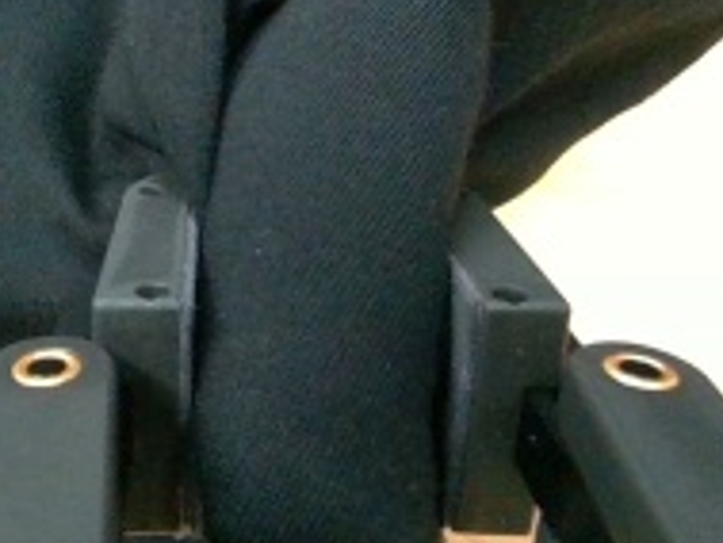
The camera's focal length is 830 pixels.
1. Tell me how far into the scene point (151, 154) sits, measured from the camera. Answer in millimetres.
111
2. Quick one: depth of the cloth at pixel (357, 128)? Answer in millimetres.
82
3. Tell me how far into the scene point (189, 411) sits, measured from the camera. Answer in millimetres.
79
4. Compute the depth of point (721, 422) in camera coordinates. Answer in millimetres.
72
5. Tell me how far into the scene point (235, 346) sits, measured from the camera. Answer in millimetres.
81
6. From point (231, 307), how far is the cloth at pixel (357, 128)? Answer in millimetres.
22
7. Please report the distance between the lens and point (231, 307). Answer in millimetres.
82
